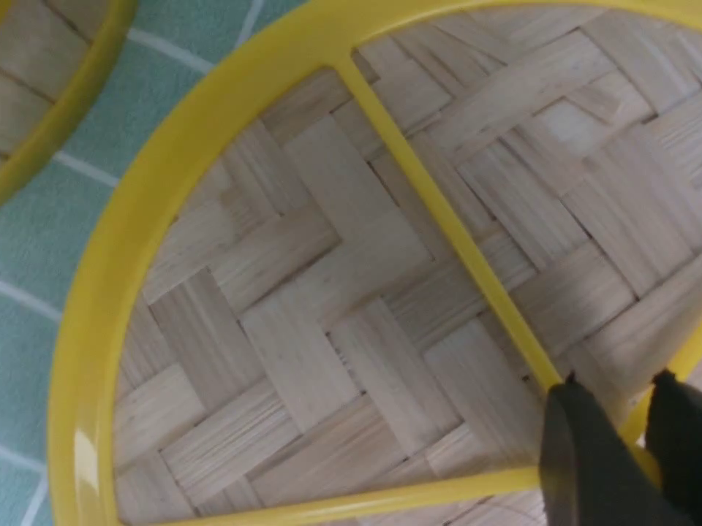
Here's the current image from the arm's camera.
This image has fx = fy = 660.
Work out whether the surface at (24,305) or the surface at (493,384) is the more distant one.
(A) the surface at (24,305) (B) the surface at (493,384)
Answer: A
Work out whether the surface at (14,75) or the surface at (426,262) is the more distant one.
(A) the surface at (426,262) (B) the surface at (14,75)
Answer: B
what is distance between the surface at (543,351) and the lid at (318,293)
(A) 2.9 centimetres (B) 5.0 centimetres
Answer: B
